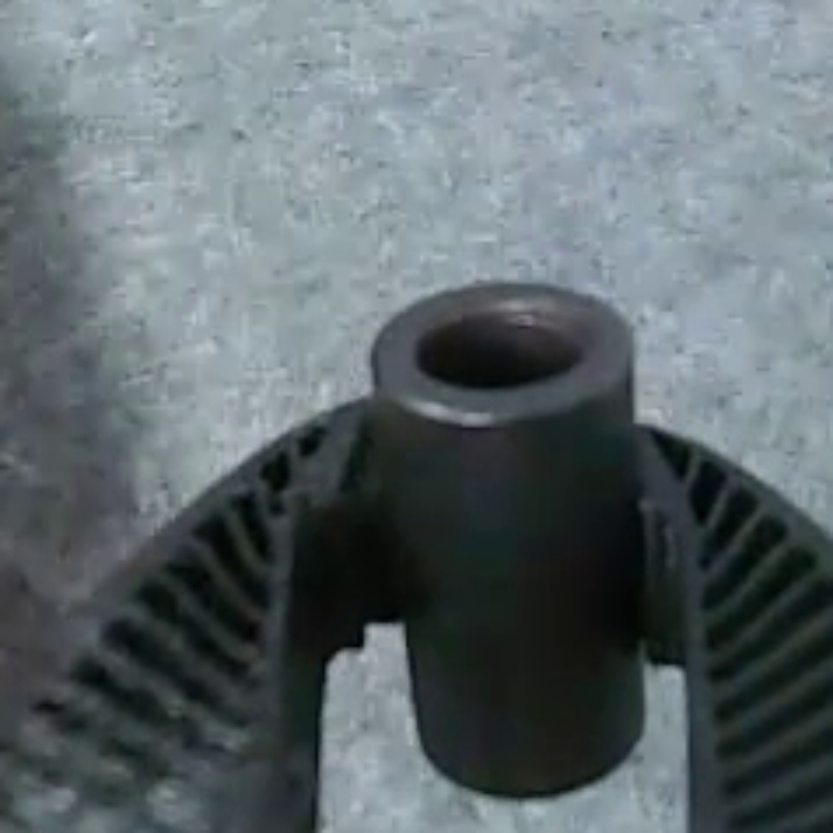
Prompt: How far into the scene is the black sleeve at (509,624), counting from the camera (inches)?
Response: 4.9 in

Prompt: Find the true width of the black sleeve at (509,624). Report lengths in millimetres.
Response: 20 mm

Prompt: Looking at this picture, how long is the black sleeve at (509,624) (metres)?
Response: 0.043 m

